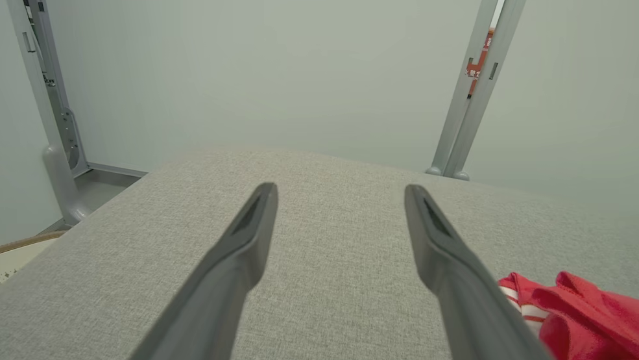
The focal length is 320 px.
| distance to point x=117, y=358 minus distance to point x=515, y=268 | -9 cm |
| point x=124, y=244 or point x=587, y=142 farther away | Point x=587, y=142 |
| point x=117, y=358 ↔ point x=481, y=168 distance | 78 cm |
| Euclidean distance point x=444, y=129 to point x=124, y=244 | 67 cm |
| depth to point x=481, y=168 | 76 cm |
